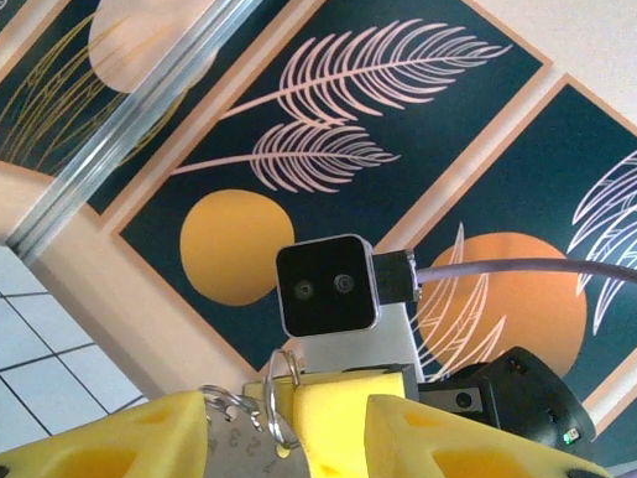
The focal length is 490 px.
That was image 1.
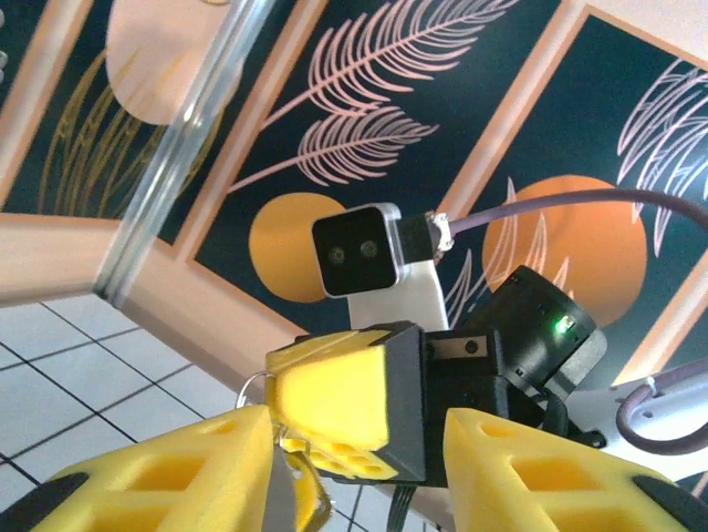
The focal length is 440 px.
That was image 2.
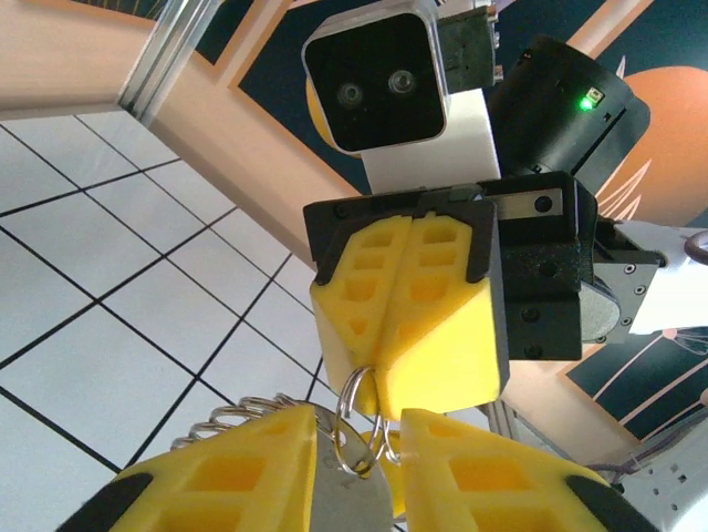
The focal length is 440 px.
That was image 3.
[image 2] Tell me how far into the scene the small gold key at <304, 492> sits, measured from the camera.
0.133 m
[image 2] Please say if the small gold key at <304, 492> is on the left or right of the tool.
left
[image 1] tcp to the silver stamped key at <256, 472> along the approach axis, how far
0.008 m
